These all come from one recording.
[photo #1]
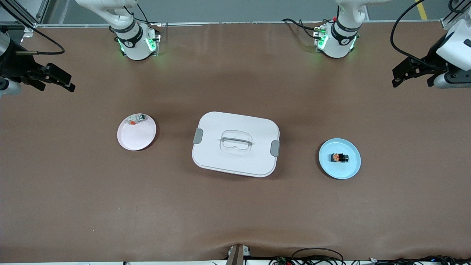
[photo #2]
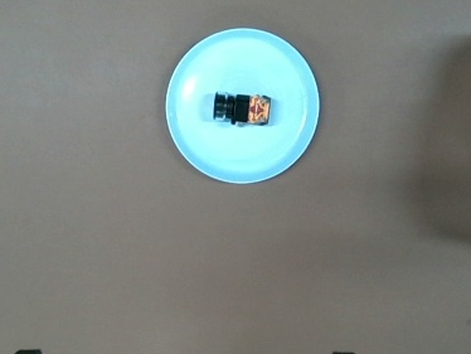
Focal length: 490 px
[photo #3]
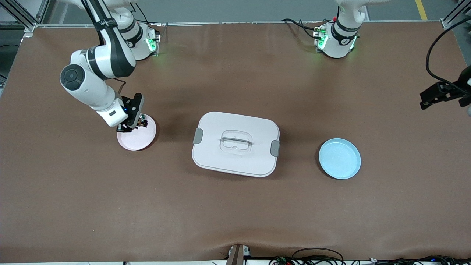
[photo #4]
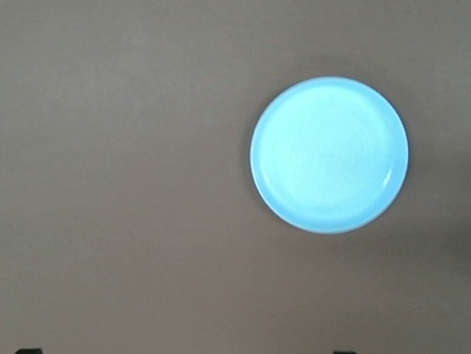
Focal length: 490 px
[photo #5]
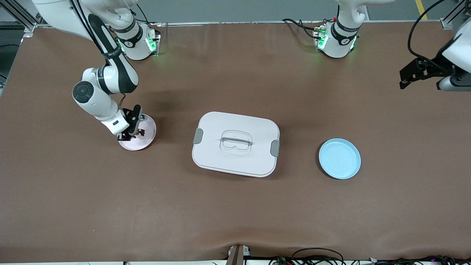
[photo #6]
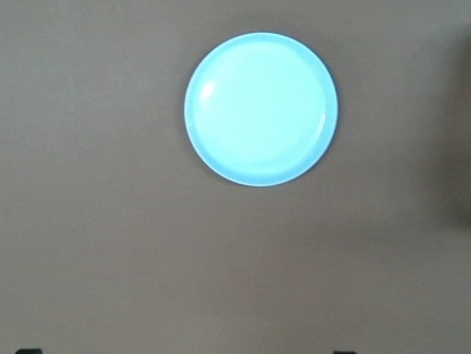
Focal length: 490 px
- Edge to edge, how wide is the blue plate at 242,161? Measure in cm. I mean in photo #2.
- 18.9cm
